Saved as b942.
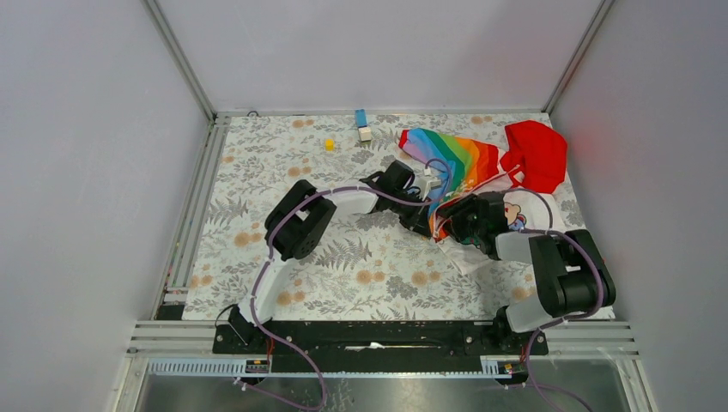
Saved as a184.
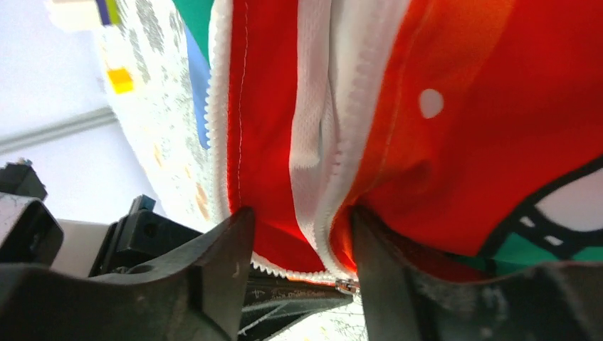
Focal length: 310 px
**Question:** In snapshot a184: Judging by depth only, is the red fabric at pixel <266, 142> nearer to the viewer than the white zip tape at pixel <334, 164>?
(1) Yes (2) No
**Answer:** (2) No

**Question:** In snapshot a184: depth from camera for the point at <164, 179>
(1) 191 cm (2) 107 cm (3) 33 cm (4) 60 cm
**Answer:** (4) 60 cm

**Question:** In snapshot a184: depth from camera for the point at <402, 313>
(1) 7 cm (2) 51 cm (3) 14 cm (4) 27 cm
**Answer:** (1) 7 cm

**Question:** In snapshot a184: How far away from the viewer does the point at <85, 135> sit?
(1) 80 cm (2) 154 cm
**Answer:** (1) 80 cm

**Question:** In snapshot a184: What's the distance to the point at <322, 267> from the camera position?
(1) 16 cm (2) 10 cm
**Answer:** (1) 16 cm

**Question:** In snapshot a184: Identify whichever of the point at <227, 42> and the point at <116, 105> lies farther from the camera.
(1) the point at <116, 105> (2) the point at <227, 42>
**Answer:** (1) the point at <116, 105>

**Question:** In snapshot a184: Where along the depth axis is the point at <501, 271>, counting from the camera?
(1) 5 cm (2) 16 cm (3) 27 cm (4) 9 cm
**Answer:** (4) 9 cm

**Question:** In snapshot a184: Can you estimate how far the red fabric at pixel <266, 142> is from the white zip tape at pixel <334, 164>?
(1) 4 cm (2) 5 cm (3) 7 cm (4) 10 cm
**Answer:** (1) 4 cm

